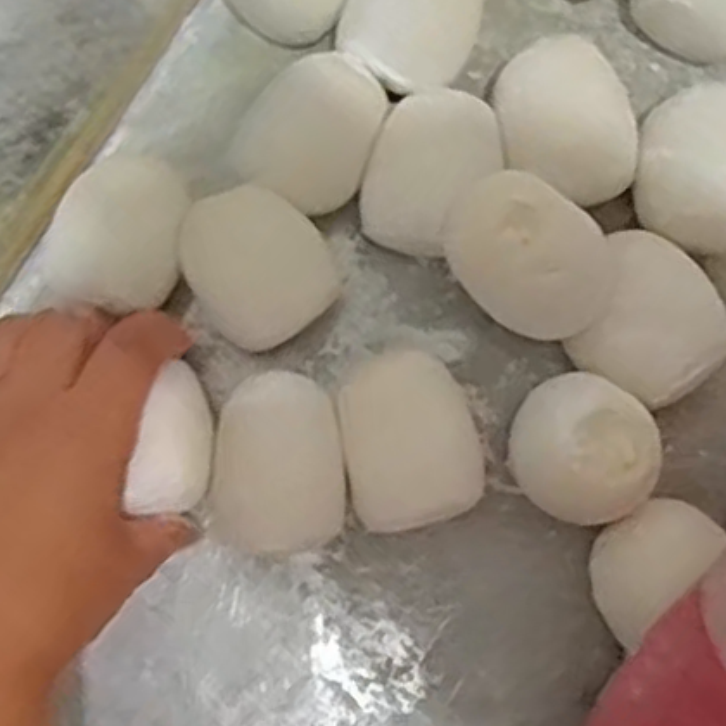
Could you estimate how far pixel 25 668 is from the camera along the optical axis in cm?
27.4

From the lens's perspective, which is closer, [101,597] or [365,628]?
[101,597]

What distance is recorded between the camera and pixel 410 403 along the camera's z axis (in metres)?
0.373

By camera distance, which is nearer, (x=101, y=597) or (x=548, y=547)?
(x=101, y=597)

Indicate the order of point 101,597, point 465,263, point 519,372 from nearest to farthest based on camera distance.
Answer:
point 101,597
point 465,263
point 519,372

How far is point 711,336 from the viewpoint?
0.374 metres

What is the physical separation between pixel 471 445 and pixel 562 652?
90 millimetres

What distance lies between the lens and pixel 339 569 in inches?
15.69

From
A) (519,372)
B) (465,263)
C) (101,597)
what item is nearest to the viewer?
(101,597)

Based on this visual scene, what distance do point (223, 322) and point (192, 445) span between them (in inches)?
1.85

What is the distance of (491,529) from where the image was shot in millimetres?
399

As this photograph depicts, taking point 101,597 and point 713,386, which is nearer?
point 101,597

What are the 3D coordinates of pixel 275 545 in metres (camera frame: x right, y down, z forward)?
(-0.031, 0.064, 0.363)

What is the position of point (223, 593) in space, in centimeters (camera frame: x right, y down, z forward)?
(-5.3, 8.8, 39.6)

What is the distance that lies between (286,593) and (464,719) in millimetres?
82

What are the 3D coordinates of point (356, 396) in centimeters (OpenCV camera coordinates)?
(-0.2, 1.2, 37.5)

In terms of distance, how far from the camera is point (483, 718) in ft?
1.292

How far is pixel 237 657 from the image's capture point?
1.301 ft

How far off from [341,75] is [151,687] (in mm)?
242

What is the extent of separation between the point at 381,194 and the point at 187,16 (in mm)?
121

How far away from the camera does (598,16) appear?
423 millimetres

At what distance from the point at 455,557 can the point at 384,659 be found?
47 mm

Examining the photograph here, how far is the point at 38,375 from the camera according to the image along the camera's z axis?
0.332 meters
